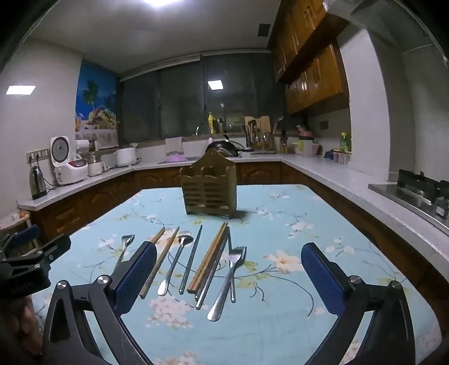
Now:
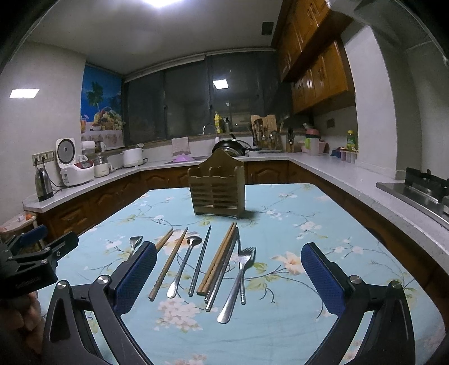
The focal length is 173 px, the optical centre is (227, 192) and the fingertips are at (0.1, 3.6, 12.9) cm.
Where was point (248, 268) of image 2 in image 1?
[238, 267]
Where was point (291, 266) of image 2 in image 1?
[281, 265]
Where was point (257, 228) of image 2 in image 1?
[248, 228]
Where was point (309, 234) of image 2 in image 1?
[299, 234]
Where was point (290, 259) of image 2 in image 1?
[281, 258]
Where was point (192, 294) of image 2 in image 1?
[183, 292]
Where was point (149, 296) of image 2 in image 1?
[141, 294]
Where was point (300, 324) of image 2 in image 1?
[291, 322]
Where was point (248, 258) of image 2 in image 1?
[238, 257]
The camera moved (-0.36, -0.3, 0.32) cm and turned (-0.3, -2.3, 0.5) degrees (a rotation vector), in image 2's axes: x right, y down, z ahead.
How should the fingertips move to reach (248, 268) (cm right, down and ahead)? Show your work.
In image 1: (238, 267)
Lens distortion: small
Corrected for the turn = (238, 267) rotated by (0.3, 2.3, -0.5) degrees = (246, 266)
Parallax in x = 246 - 248 = -2 px, too small to triangulate
Estimated depth ~ 25.5 cm
Right of the camera ~ 3.4 cm
Down from the camera ~ 12.2 cm
From the fingertips = (right, down, depth) - fingertips = (3.4, 12.2, 25.5) - (0.1, 3.6, 12.9) = (3.3, 8.6, 12.6) cm
If I closed now, would that point be between the fingertips? no
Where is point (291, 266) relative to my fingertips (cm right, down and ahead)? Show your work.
In image 1: (281, 265)
Lens distortion: too large to triangulate
Estimated depth ~ 24.6 cm
Right of the camera ~ 10.3 cm
Down from the camera ~ 11.9 cm
From the fingertips = (right, down, depth) - fingertips = (10.3, 11.9, 24.6) - (0.1, 3.6, 12.9) = (10.2, 8.3, 11.7) cm
If I closed now, would that point be between the fingertips? no
